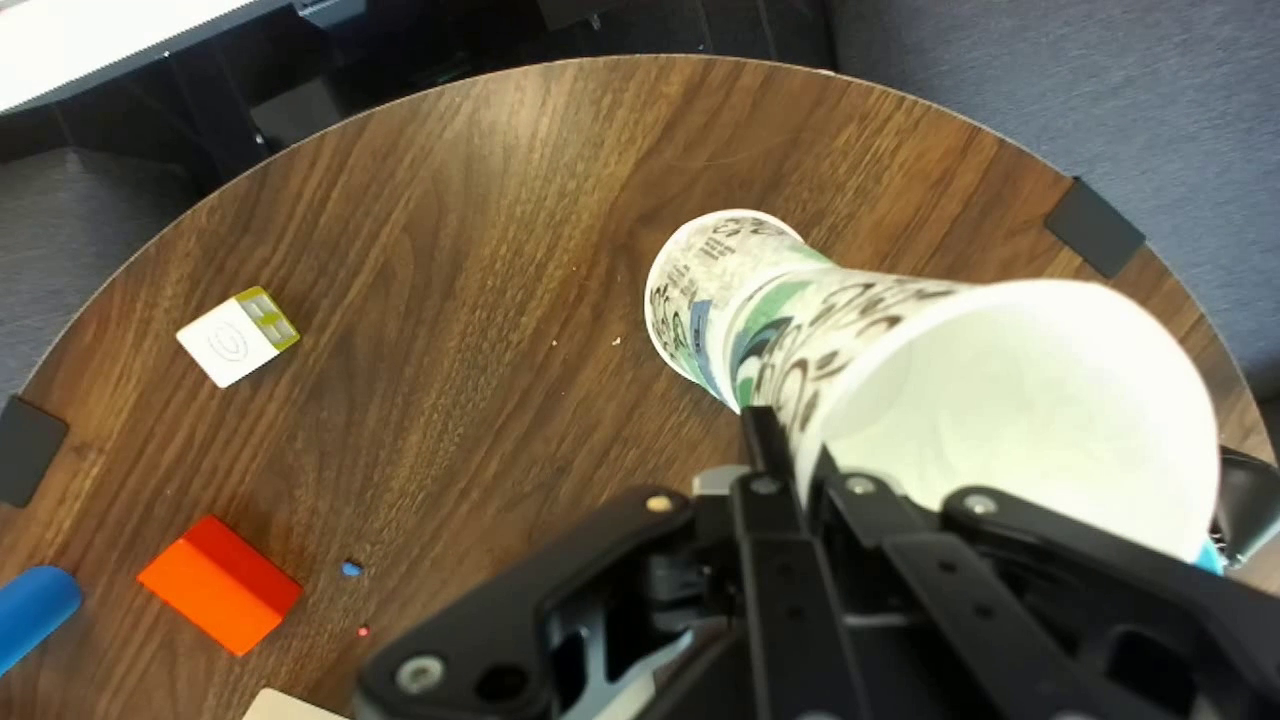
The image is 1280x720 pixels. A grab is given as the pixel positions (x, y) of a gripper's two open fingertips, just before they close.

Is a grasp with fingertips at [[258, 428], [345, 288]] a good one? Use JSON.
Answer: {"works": false, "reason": "slips"}

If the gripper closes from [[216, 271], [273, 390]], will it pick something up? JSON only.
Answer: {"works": true}

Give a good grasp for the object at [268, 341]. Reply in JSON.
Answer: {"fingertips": [[213, 405], [294, 258]]}

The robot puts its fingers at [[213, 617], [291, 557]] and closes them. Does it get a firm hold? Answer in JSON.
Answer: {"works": true}

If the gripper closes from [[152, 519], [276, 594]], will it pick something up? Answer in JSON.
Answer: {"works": false, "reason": "finger_hits_object"}

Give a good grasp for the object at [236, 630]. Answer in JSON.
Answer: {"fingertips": [[178, 497], [298, 633]]}

